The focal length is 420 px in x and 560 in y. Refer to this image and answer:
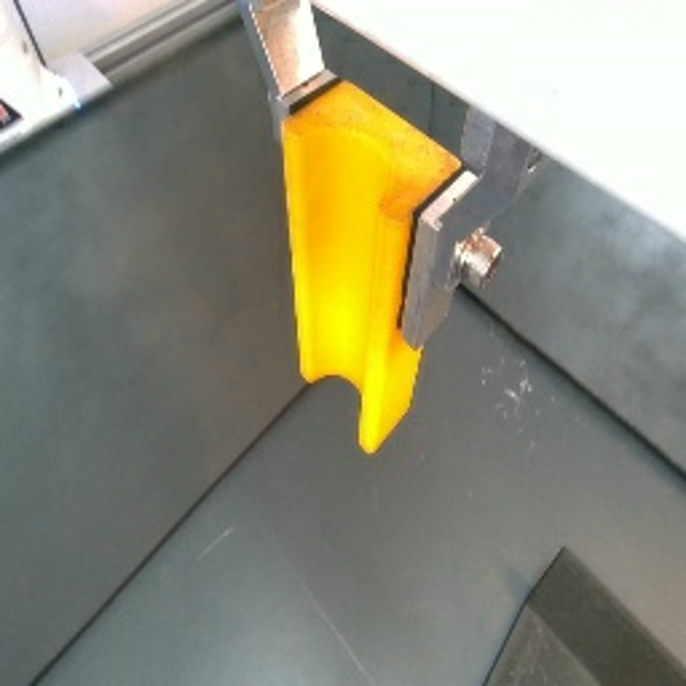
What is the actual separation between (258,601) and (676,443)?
0.333 m

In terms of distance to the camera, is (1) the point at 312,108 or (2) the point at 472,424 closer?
(1) the point at 312,108

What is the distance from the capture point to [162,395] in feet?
0.994

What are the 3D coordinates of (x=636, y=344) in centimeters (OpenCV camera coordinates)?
(24.5, -0.1, 33.8)

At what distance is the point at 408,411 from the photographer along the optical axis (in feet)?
1.188

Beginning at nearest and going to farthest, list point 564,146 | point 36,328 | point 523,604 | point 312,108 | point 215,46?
point 564,146, point 312,108, point 36,328, point 523,604, point 215,46

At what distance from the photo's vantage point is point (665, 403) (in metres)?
0.329

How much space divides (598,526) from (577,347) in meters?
0.111

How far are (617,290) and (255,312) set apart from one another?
0.298 metres

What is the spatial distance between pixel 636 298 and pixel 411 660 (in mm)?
276

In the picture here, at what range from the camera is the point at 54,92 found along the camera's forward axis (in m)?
0.408

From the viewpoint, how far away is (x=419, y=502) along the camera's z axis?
327 mm

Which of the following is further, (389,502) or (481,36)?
(389,502)

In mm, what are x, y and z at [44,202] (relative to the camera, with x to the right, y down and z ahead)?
(-182, -68, 260)

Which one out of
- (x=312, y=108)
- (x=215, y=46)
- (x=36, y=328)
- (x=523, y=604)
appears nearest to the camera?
(x=312, y=108)

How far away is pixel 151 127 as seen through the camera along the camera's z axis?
0.290 m

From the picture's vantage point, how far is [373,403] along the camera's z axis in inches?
6.59

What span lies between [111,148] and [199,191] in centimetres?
6.0

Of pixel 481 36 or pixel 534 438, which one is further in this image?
pixel 534 438

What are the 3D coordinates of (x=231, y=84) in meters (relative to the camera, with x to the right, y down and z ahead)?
(-0.079, -0.150, 0.318)

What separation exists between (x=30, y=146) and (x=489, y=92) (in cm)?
29.1

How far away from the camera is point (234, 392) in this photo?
1.087 ft

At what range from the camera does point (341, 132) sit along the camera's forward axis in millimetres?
134
